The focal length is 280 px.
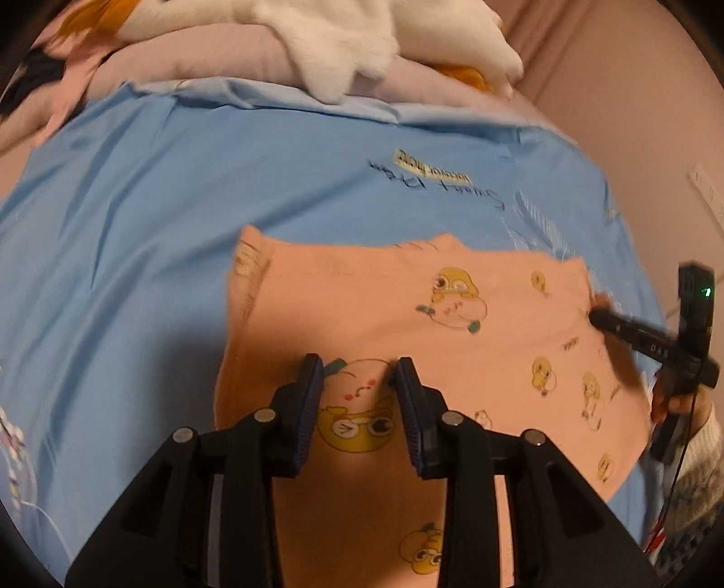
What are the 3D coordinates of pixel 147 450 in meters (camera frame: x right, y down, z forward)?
(-0.084, 0.061, 0.072)

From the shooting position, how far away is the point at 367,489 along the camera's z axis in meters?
0.088

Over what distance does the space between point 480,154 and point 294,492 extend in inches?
15.69

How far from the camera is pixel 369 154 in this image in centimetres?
20.9

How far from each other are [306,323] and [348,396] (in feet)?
0.121

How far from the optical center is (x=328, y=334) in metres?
0.121

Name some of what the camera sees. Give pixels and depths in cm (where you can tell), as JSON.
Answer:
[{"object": "small peach garment", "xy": [384, 294], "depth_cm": 14.0}, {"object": "blue bedsheet", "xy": [135, 204], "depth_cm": 12.2}, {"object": "knit sleeve", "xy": [699, 439]}, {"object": "pink wall", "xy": [633, 91]}]

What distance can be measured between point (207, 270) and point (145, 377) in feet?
0.194

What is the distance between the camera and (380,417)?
4.13 inches

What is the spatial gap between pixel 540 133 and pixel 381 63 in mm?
315

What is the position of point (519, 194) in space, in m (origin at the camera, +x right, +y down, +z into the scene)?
(0.203, -0.132, 0.303)

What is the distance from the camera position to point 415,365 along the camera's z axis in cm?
12.2

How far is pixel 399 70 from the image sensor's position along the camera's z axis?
25.6 cm

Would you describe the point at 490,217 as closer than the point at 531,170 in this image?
Yes

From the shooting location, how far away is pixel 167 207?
0.418 feet

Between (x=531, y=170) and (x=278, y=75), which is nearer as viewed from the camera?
(x=278, y=75)

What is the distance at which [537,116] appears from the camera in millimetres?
571

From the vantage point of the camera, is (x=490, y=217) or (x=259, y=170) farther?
(x=490, y=217)
